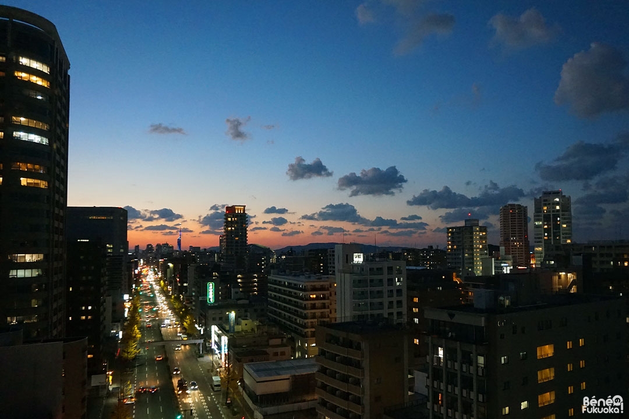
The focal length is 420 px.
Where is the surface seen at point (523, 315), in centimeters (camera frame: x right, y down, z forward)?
(1636, 833, 3316)

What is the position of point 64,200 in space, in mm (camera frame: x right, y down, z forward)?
(-38023, -1372, 64312)

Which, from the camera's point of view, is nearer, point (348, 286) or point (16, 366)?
point (16, 366)

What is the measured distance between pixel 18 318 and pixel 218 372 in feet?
118

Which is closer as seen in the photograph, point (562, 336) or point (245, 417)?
point (562, 336)

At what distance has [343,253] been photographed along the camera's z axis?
75.4 meters

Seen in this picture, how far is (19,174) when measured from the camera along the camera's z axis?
174 feet

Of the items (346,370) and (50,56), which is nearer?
(346,370)

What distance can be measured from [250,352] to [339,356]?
1343 inches

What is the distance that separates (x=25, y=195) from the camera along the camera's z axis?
53438 millimetres

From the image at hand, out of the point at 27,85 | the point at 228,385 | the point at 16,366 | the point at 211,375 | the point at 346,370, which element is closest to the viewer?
the point at 16,366

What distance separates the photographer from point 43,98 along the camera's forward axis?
5578cm

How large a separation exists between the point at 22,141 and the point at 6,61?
9.98 m

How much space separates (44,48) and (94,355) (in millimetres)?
51428

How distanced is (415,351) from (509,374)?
156ft

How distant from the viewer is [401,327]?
151 feet

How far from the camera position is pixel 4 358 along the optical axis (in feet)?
92.8

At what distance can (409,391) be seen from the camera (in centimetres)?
4997

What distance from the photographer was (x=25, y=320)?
52250 millimetres

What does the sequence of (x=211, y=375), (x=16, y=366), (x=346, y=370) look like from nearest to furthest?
(x=16, y=366)
(x=346, y=370)
(x=211, y=375)

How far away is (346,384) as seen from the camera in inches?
1698

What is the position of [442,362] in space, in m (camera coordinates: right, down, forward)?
(10.50, 12.55, 34.59)

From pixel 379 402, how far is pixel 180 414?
2629cm
